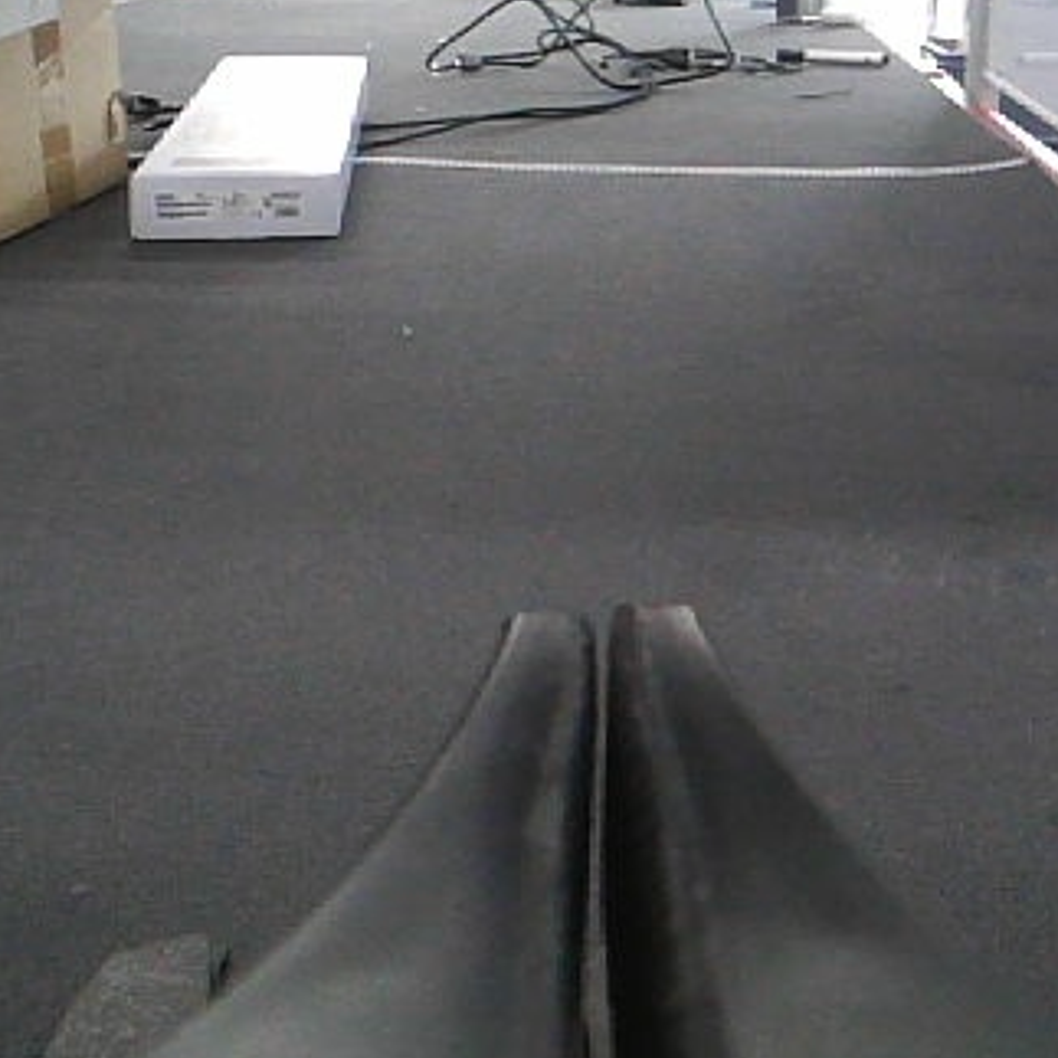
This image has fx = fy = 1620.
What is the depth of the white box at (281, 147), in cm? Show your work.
Physical size ~ 14.1 cm
Endpoints: (155, 147), (352, 147)
Size in pixels = 352 - 155 = 197 px
Distance = focal length * physical size / size in pixels = 1620 * 14.1 / 197 = 115.9 cm
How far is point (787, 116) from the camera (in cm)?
162.7
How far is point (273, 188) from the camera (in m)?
1.102
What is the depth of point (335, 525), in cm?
65.5
